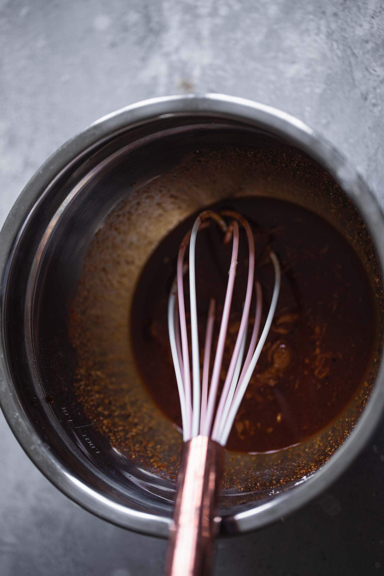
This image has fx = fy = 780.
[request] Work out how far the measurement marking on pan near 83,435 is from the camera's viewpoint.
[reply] 36.4 cm
